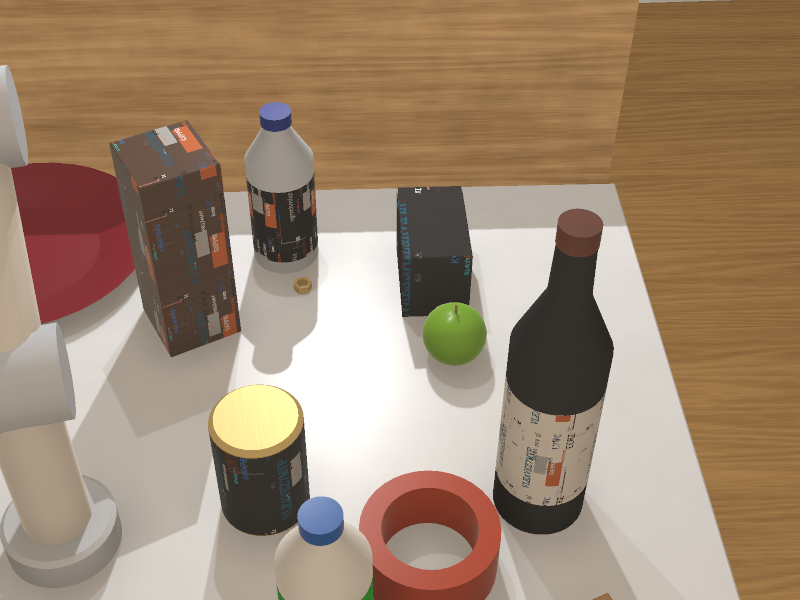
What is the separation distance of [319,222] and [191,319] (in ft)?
0.73

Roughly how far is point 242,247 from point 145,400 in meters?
0.22

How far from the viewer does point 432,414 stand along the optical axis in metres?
1.01

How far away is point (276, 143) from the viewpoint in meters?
1.06

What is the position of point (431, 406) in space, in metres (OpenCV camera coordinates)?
(0.029, 0.097, 1.020)

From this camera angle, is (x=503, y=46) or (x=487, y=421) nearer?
(x=487, y=421)

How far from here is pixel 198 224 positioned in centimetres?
97.6

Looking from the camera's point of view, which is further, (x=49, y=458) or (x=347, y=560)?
(x=49, y=458)

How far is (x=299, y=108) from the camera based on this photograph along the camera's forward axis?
1.25 meters

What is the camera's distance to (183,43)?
118.8 centimetres

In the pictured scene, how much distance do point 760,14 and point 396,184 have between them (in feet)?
7.91

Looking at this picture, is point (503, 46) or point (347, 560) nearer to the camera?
point (347, 560)

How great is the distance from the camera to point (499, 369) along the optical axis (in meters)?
1.05

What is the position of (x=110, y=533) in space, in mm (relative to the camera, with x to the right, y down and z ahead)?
(-228, 184, 881)

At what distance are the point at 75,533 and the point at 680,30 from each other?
9.249 feet

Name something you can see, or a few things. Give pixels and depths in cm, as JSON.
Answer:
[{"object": "box", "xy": [178, 235], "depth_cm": 97.3}, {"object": "can", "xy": [260, 458], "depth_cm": 84.3}]

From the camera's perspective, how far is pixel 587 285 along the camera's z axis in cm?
76.2

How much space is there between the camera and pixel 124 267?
1125 millimetres
